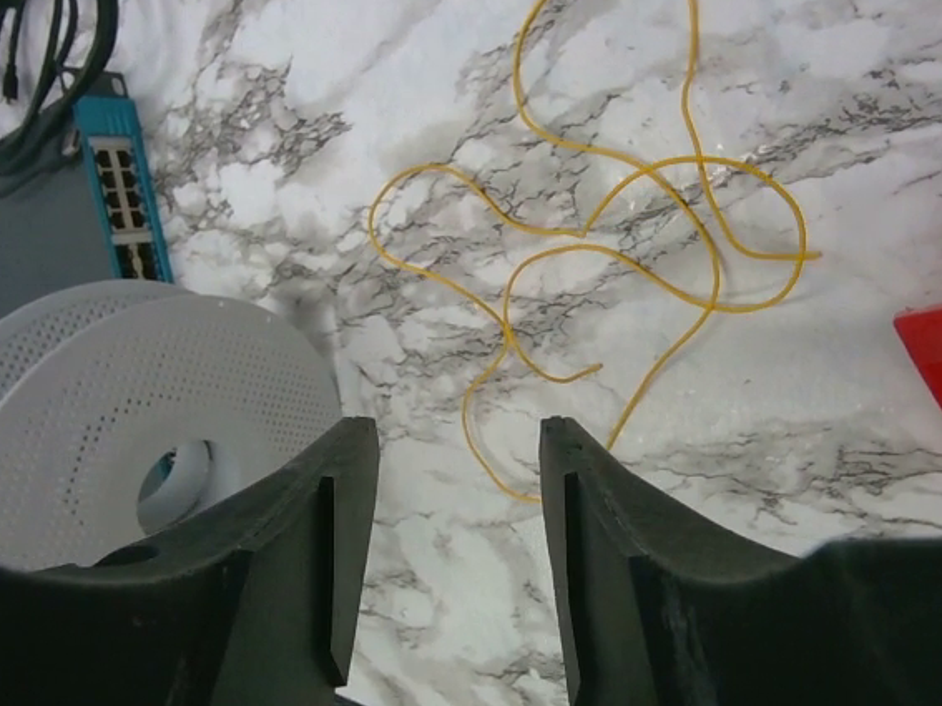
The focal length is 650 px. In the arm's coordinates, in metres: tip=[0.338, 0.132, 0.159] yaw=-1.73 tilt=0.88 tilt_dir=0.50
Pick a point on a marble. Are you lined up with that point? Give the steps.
Marble: pixel (298, 73)
Where the gripper would land if lowered straight down: (685, 332)
Offset right in the picture ≈ -0.220 m
Offset up in the picture ≈ 0.124 m
Picture right, in the arm's axes = (cos(yaw), sin(yaw)) = (cos(-1.73), sin(-1.73)) = (-0.159, -0.987)
Picture up, in the arm's axes = (-sin(yaw), cos(yaw)) = (0.987, -0.159)
Move = offset right × picture right + offset up × picture up = -0.220 × (-0.159, -0.987) + 0.124 × (0.987, -0.159) = (0.157, 0.197) m
Target = tip + move = (0.338, 0.132) + (0.157, 0.197) = (0.495, 0.329) m
Length of the move = √(0.157² + 0.197²) = 0.252 m
Lined up (within 0.02 m)? 0.252 ≥ 0.02, so no
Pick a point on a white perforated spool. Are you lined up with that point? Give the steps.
White perforated spool: pixel (190, 367)
Where the gripper would land if lowered straight down: (685, 332)
Offset right in the picture ≈ -0.202 m
Offset up in the picture ≈ -0.022 m
Picture right, in the arm's axes = (cos(yaw), sin(yaw)) = (cos(-1.73), sin(-1.73)) = (-0.159, -0.987)
Picture up, in the arm's axes = (-sin(yaw), cos(yaw)) = (0.987, -0.159)
Move = offset right × picture right + offset up × picture up = -0.202 × (-0.159, -0.987) + (-0.022) × (0.987, -0.159) = (0.010, 0.203) m
Target = tip + move = (0.338, 0.132) + (0.010, 0.203) = (0.348, 0.335) m
Length of the move = √(0.010² + 0.203²) = 0.203 m
Lined up (within 0.02 m)? 0.203 ≥ 0.02, so no
